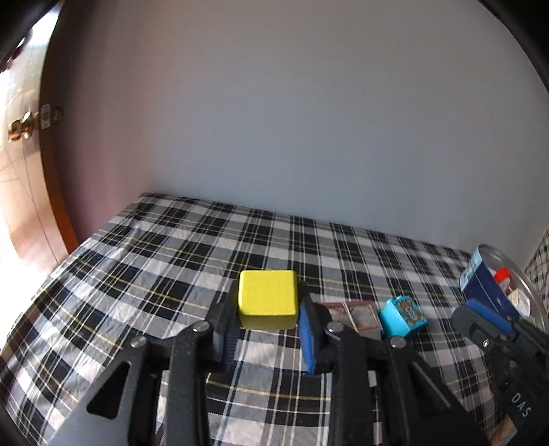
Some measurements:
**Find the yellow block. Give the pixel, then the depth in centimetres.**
(268, 297), 10 centimetres

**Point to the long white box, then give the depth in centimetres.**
can't see any long white box

